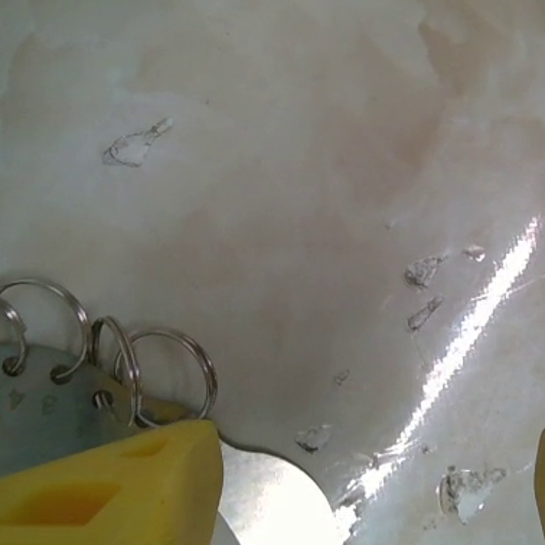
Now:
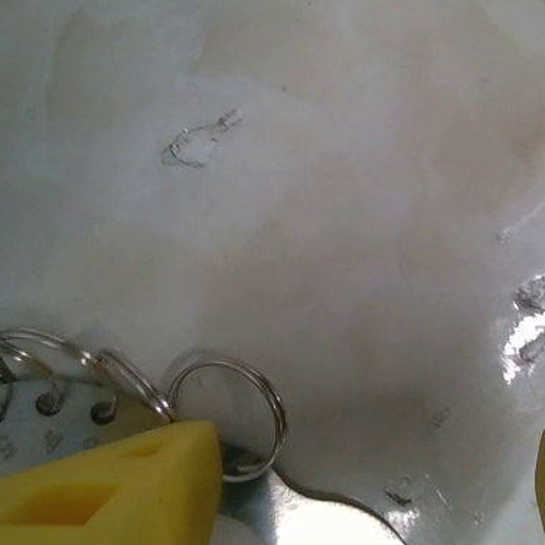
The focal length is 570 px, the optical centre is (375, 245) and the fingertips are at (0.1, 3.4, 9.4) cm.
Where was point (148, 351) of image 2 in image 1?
[91, 319]
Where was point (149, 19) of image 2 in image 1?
[91, 44]
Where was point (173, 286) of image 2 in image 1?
[115, 265]
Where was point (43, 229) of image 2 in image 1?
[0, 217]
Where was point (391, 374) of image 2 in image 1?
[300, 340]
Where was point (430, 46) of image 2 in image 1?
[328, 70]
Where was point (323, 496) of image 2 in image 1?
[250, 449]
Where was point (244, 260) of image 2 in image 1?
[174, 244]
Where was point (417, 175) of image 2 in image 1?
[319, 175]
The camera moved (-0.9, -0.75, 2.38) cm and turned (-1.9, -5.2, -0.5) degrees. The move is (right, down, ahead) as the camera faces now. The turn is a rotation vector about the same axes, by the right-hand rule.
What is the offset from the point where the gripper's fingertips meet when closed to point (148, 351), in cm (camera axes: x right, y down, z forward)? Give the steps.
Match in image 1: (91, 319)
Lens distortion: small
Corrected for the turn = (91, 319) rotated by (1.9, 5.2, 0.5) degrees = (153, 295)
Parallax in y = 295 - 351 = -56 px
Pixels from centre = 295 - 245 = 50 px
Depth = (focal length · move down - pixels from centre · move ahead) / parallax = (570 · (-0.75) - 50 · 2.38) / (-56) = (-427.5 - 119) / (-56) = -546.5 / (-56) = 9.8 cm
Right of the camera = (x - centre x) · depth / focal length = (148 - 375) · 9.8 / 570 = -3.9 cm
Down from the camera = (y - centre y) · depth / focal length = (351 - 245) · 9.8 / 570 = 1.8 cm
Offset = (right, down, depth) - fingertips = (-3.9, 1.8, 9.8) - (0.1, 3.4, 9.4) = (-4.0, -1.6, 0.4) cm
If I closed now, would that point be between the fingertips? maybe
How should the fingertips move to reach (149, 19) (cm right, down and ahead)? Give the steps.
Match in image 1: (91, 44)
Lens distortion: small, but there's too little parallax to triangulate reliably
Depth ≈ 10.2 cm
Right of the camera = (x - centre x) · depth / focal length = (149 - 375) · 10.2 / 570 = -4.0 cm
Down from the camera = (y - centre y) · depth / focal length = (19 - 245) · 10.2 / 570 = -4.0 cm
Offset = (right, down, depth) - fingertips = (-4.0, -4.0, 10.2) - (0.1, 3.4, 9.4) = (-4.1, -7.4, 0.8) cm
If I closed now, would that point be between the fingertips? no
